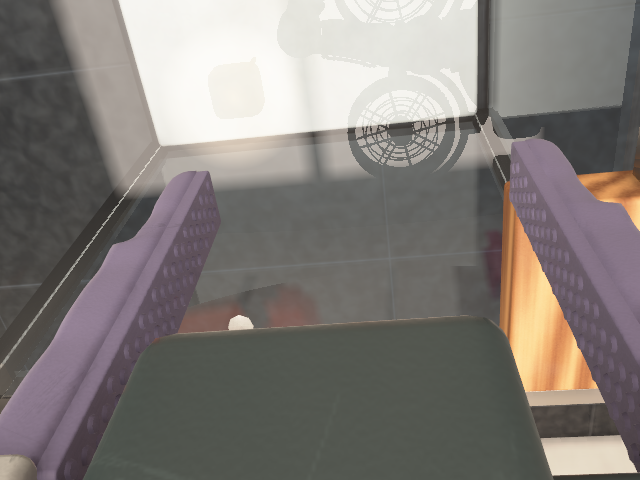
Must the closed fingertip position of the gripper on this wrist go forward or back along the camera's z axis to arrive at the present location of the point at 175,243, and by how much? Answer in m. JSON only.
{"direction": "back", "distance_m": 0.031}

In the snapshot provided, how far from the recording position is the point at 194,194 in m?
0.15

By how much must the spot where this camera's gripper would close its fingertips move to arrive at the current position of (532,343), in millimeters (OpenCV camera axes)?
(205, 121, 448)

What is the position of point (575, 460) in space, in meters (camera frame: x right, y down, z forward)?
(0.806, 0.695, 1.912)

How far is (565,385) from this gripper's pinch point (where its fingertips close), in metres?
0.56

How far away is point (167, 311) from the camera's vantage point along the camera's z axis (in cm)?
12.8

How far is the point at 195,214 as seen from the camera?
0.15 metres

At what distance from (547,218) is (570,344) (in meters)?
0.54

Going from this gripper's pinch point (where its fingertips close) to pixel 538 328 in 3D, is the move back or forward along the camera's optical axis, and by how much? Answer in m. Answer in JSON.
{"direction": "forward", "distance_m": 0.437}

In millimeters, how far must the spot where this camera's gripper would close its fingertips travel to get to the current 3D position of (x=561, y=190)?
55

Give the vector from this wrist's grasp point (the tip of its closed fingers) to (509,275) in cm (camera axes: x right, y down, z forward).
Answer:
(17.4, 5.0, 42.5)

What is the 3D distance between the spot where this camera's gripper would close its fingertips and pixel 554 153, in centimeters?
5.1

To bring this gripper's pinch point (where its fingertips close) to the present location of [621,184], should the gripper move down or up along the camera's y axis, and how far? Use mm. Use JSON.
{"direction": "up", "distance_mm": 35}

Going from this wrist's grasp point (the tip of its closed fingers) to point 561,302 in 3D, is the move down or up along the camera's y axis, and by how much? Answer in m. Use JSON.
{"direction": "down", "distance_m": 0.028}

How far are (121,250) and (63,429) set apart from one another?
51 millimetres

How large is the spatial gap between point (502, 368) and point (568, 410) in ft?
6.90

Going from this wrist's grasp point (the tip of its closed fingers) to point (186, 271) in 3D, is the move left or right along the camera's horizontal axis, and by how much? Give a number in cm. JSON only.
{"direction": "left", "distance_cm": 4.2}

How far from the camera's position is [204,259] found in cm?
15.7

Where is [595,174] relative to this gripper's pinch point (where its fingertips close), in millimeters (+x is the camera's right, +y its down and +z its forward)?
(249, -46, 404)

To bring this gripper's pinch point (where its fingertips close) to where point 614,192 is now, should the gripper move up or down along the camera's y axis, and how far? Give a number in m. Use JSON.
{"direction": "up", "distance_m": 0.027}
